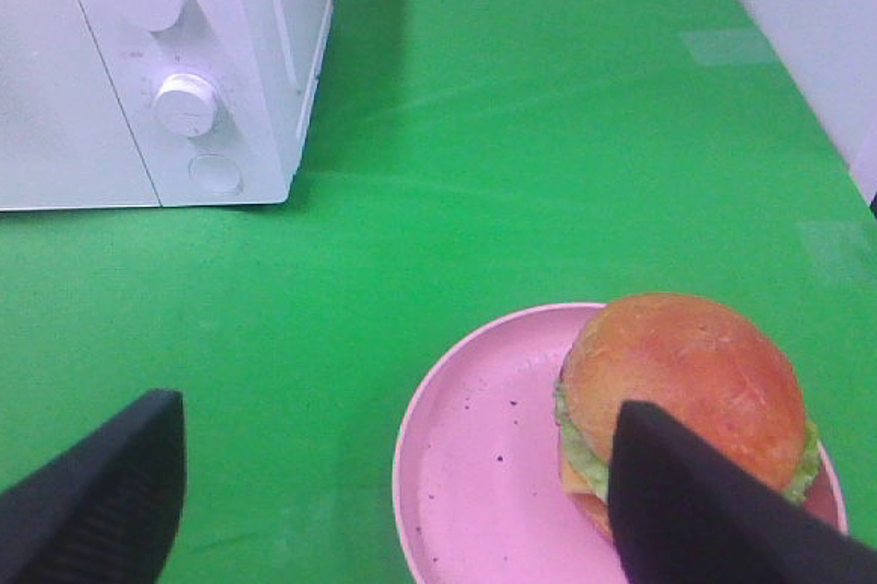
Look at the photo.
the pink plate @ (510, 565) left or right of hand - right
side shift to align with the burger - right by 12.0 cm
the pink plate distance from lens - 36.5 cm
the burger depth estimate - 31.6 cm
